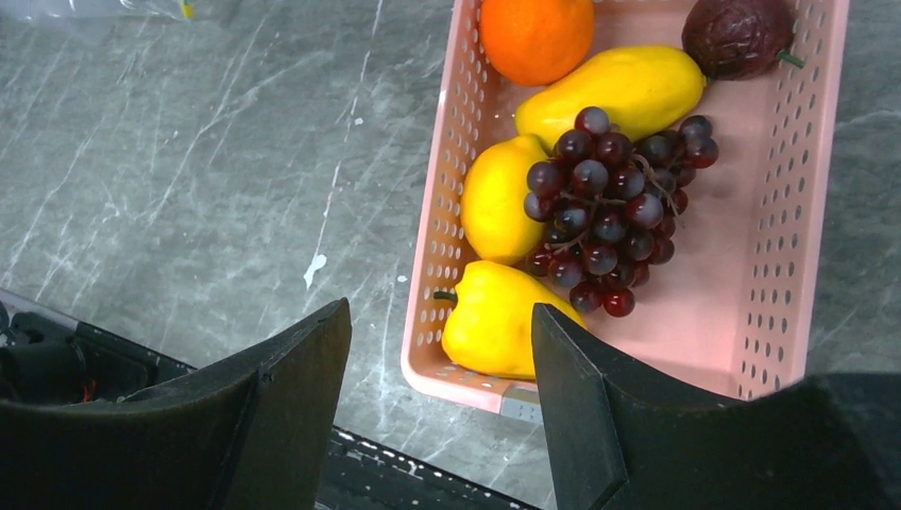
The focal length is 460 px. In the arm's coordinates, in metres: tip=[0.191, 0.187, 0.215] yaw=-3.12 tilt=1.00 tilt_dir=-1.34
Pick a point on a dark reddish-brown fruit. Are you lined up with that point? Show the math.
Dark reddish-brown fruit: at (736, 32)
Going straight down, the gripper lands at: (539, 302)
Error right in the image ≈ 0.127 m
Error up in the image ≈ 0.158 m
Image right, in the arm's axes = (cos(yaw), sin(yaw)) = (cos(-3.12), sin(-3.12)) = (-1.000, -0.022)
Image up, in the arm's axes = (-sin(yaw), cos(yaw)) = (0.022, -1.000)
Move = error right * image right + error up * image up = 0.127 * (-1.000, -0.022) + 0.158 * (0.022, -1.000) = (-0.124, -0.161) m
New position = tip + move = (0.191, 0.187) + (-0.124, -0.161) = (0.067, 0.026) m
Length of the move = sqrt((-0.124)^2 + (-0.161)^2) = 0.203 m
Lined up (within 0.02 m)? 0.203 >= 0.02, so no
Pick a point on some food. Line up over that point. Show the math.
Food: at (536, 32)
Going straight down, the gripper lands at: (539, 302)
Error right in the image ≈ 0.014 m
Error up in the image ≈ 0.165 m
Image right, in the arm's axes = (cos(yaw), sin(yaw)) = (cos(-3.12), sin(-3.12)) = (-1.000, -0.022)
Image up, in the arm's axes = (-sin(yaw), cos(yaw)) = (0.022, -1.000)
Move = error right * image right + error up * image up = 0.014 * (-1.000, -0.022) + 0.165 * (0.022, -1.000) = (-0.010, -0.165) m
New position = tip + move = (0.191, 0.187) + (-0.010, -0.165) = (0.181, 0.022) m
Length of the move = sqrt((-0.010)^2 + (-0.165)^2) = 0.165 m
Lined up already (within 0.02 m)? 0.165 >= 0.02, so no
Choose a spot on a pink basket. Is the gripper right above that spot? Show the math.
Pink basket: at (717, 324)
Going straight down, the gripper lands at: (539, 302)
Error right in the image ≈ 0.119 m
Error up in the image ≈ -0.015 m
Image right, in the arm's axes = (cos(yaw), sin(yaw)) = (cos(-3.12), sin(-3.12)) = (-1.000, -0.022)
Image up, in the arm's axes = (-sin(yaw), cos(yaw)) = (0.022, -1.000)
Move = error right * image right + error up * image up = 0.119 * (-1.000, -0.022) + (-0.015) * (0.022, -1.000) = (-0.119, 0.012) m
New position = tip + move = (0.191, 0.187) + (-0.119, 0.012) = (0.072, 0.199) m
Length of the move = sqrt((-0.119)^2 + 0.012^2) = 0.120 m
Lined up (within 0.02 m)? 0.120 >= 0.02, so no
